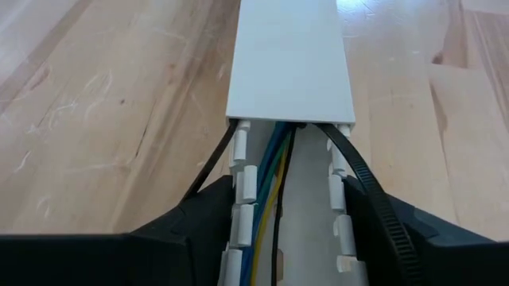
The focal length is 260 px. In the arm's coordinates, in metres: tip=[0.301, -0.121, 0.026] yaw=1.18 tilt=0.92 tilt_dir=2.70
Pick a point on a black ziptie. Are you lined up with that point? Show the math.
Black ziptie: pixel (362, 175)
Going straight down, the gripper lands at: (271, 215)
Gap right in the image ≈ 0.021 m
Gap up in the image ≈ -0.006 m (measured in the arm's xy plane; from this camera angle, the point appears above the landing spot)
Image right, in the arm's axes = (cos(yaw), sin(yaw)) = (cos(1.18), sin(1.18)) = (0.381, 0.925)
Image up, in the arm's axes = (-sin(yaw), cos(yaw)) = (-0.925, 0.381)
Move = gap right × image right + gap up × image up = 0.021 × (0.381, 0.925) + (-0.006) × (-0.925, 0.381) = (0.014, 0.017) m
New position = tip + move = (0.301, -0.121) + (0.014, 0.017) = (0.315, -0.104) m
Length of the move = √(0.014² + 0.017²) = 0.022 m
Lined up (within 0.02 m)? 0.022 ≥ 0.02, so no
